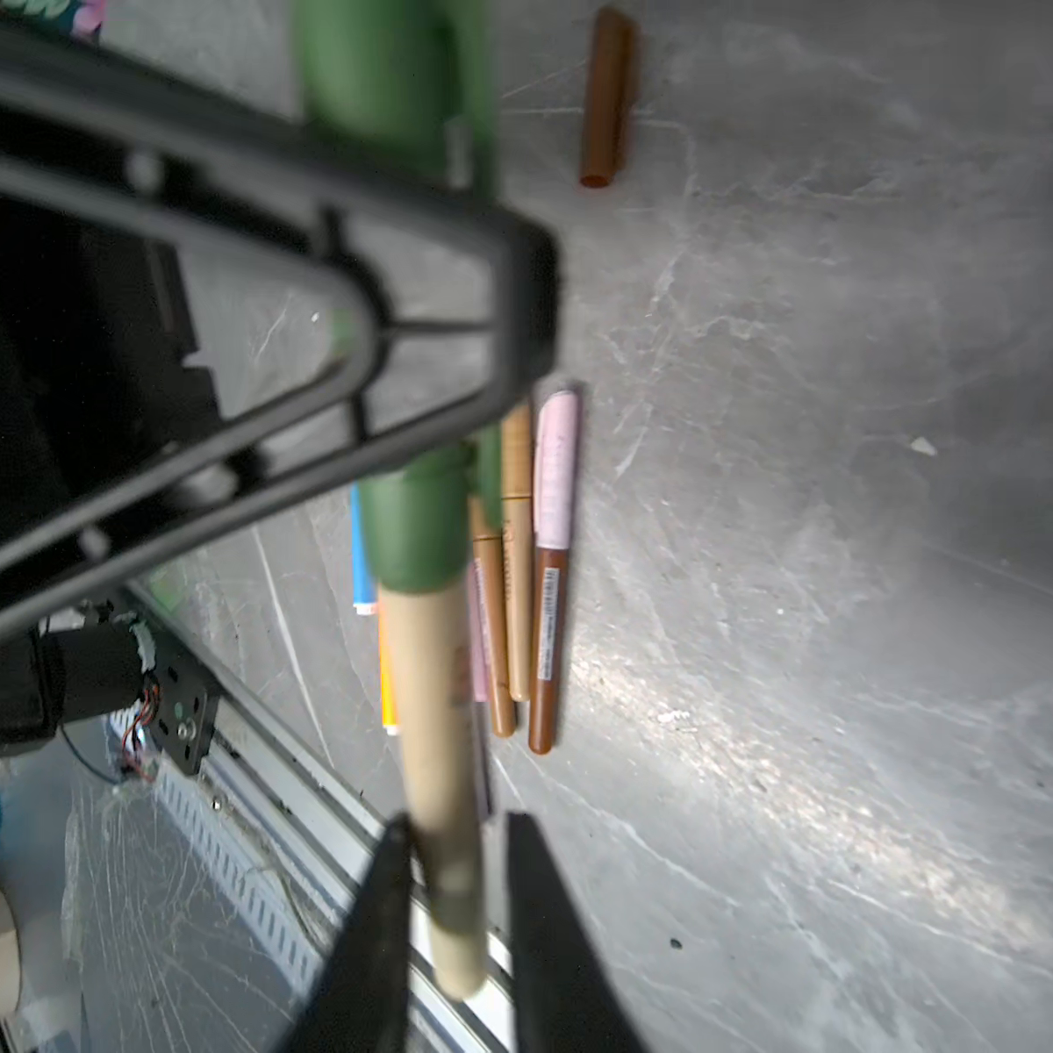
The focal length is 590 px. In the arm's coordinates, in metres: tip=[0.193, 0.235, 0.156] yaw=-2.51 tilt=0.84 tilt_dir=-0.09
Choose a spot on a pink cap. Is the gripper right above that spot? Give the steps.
Pink cap: pixel (560, 414)
Going straight down, the gripper lands at: (713, 676)
Error right in the image: about -0.050 m
Error up in the image: about 0.090 m
Image right, in the arm's axes = (cos(yaw), sin(yaw)) = (cos(-2.51), sin(-2.51)) = (-0.807, -0.590)
Image up, in the arm's axes = (-sin(yaw), cos(yaw)) = (0.590, -0.807)
Move = error right * image right + error up * image up = -0.050 * (-0.807, -0.590) + 0.090 * (0.590, -0.807) = (0.093, -0.043) m
New position = tip + move = (0.193, 0.235) + (0.093, -0.043) = (0.286, 0.192) m
Distance to move = sqrt(0.093^2 + (-0.043)^2) = 0.102 m
Lined up (within 0.02 m)? 0.102 >= 0.02, so no
